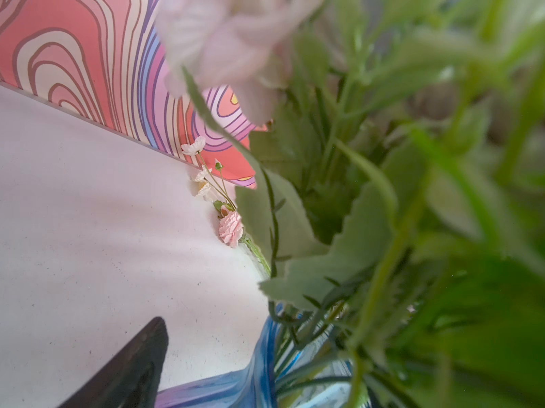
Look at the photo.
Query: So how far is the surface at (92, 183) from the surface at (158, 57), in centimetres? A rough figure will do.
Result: 25 cm
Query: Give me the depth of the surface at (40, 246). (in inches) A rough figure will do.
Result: 9 in
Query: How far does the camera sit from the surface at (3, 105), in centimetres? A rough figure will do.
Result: 30 cm
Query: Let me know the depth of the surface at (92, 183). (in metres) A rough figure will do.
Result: 0.33 m
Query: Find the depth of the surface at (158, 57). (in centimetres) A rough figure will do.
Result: 42 cm
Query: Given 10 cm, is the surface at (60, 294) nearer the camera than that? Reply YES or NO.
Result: NO
